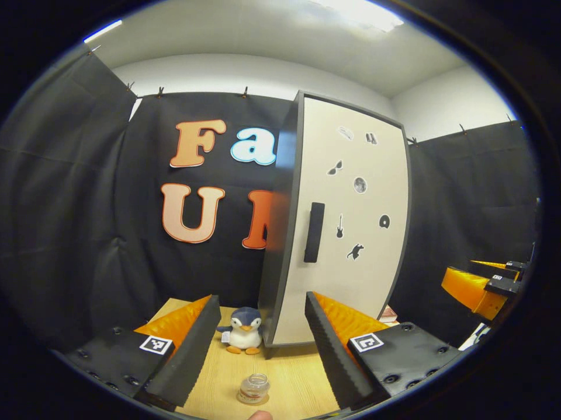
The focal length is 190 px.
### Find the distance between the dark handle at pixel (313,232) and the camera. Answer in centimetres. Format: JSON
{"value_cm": 42.3}

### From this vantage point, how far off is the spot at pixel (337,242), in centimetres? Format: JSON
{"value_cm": 44.7}

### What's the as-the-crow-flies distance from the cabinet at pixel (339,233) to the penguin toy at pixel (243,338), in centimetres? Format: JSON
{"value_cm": 49.2}

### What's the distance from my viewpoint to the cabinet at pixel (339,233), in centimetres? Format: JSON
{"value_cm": 44.8}

